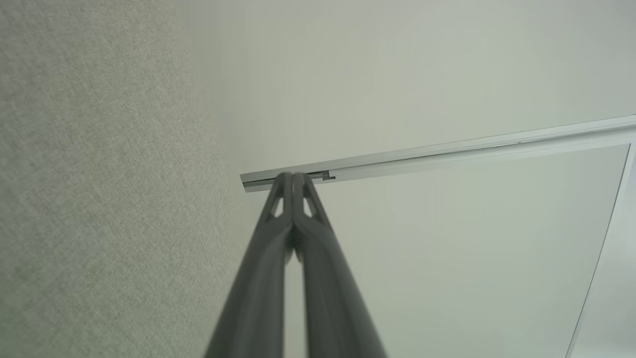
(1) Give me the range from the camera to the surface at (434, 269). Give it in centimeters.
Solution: Approximately 90 centimeters.
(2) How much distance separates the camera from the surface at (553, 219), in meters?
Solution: 0.79 meters or so.
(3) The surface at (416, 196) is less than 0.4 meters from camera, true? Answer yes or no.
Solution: no
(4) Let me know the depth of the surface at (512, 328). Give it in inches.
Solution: The surface at (512, 328) sits about 39 inches away.
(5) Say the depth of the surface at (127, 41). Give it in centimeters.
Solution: Depth: 20 centimeters.
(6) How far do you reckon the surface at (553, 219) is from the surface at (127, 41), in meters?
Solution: Estimated: 1.02 meters.
